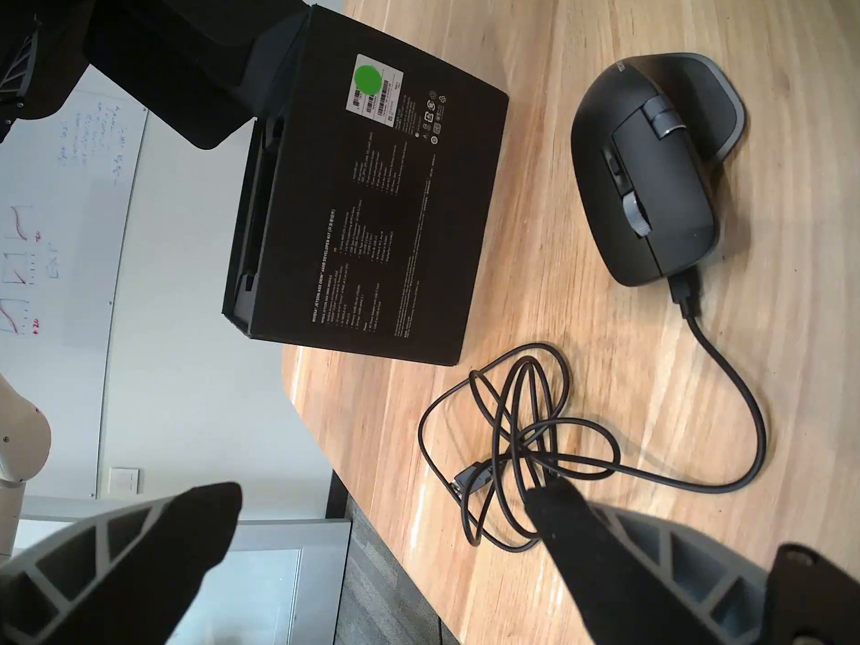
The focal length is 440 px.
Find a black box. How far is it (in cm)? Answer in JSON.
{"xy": [368, 189], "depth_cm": 27.6}
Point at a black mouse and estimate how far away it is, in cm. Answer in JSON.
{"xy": [661, 117], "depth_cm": 15.4}
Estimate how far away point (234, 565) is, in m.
2.124
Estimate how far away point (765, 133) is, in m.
0.149
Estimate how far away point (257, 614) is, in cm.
221.1
